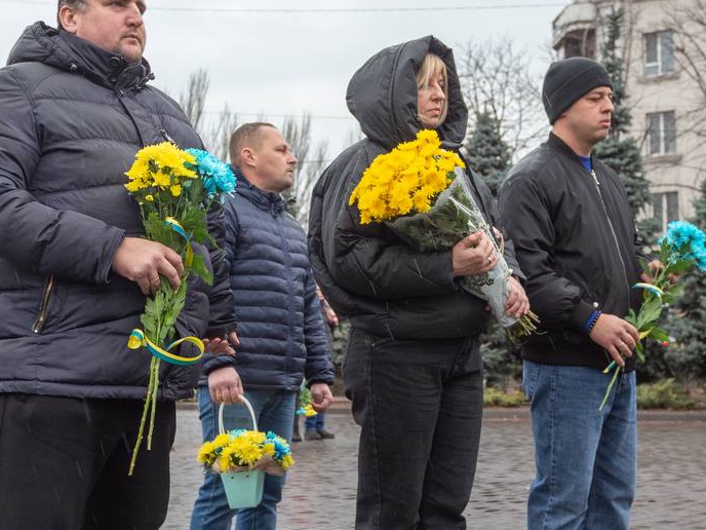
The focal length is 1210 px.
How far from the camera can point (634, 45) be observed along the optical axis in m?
41.9

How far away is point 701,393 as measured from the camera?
22519 millimetres

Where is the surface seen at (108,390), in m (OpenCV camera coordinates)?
(-0.67, 0.35, 3.33)

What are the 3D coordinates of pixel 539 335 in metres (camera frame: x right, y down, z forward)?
(0.73, 0.27, 4.72)

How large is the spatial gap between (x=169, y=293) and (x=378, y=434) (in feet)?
3.61

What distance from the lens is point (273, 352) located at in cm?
533

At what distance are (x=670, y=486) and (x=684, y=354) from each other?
11.5m

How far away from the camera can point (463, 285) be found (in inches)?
164

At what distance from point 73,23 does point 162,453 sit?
1.31m

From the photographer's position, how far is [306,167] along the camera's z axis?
40.1 m

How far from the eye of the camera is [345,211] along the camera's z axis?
426 cm

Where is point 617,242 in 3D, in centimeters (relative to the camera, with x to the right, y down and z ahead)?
(107, -9, 491)

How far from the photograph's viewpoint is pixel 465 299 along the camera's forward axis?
4.20 metres

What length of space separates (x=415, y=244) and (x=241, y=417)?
1488mm

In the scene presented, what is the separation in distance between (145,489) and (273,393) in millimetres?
1790

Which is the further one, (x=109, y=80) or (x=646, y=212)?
(x=646, y=212)

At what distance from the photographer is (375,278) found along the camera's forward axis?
163 inches

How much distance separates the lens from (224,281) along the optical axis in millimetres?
4025

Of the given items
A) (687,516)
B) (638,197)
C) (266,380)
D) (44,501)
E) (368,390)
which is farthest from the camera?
(638,197)

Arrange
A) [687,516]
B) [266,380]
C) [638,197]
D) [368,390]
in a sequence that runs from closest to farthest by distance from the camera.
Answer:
[368,390]
[266,380]
[687,516]
[638,197]

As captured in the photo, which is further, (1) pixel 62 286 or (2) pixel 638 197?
(2) pixel 638 197

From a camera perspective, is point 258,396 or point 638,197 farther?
point 638,197

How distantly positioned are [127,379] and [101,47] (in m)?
0.99
